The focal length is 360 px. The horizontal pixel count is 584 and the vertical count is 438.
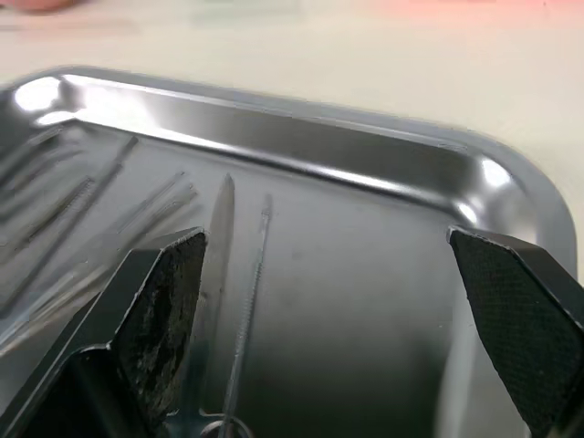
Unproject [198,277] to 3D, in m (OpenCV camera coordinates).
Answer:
(-0.024, 0.016, 0.093)

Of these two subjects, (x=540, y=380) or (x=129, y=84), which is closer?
(x=540, y=380)

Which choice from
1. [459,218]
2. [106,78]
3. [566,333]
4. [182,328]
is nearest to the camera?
[566,333]

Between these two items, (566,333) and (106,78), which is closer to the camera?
(566,333)

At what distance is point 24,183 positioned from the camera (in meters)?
0.193

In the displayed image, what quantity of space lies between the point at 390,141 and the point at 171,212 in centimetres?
9.9

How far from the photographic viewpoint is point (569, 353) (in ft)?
0.186

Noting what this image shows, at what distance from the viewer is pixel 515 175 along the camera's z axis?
12.7cm

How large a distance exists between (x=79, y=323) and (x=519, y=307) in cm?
8.0

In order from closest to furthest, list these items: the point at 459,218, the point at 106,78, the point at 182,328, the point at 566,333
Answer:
the point at 566,333, the point at 182,328, the point at 459,218, the point at 106,78

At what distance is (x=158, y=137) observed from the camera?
0.662ft

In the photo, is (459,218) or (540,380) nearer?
(540,380)

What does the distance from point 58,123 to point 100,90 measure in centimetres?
3.9

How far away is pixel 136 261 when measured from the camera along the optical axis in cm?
7.0

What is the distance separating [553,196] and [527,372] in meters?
0.081

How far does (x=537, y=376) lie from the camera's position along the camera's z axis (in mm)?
65

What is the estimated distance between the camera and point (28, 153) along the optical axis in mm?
203

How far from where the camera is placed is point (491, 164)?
0.131 meters

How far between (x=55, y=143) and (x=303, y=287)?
176 mm

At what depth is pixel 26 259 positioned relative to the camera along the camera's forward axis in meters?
0.161

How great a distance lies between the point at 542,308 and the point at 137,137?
0.211 meters

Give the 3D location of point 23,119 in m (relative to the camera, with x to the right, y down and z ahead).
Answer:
(-0.155, -0.056, 0.203)

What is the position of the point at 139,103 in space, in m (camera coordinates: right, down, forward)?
(-0.083, -0.062, 0.193)
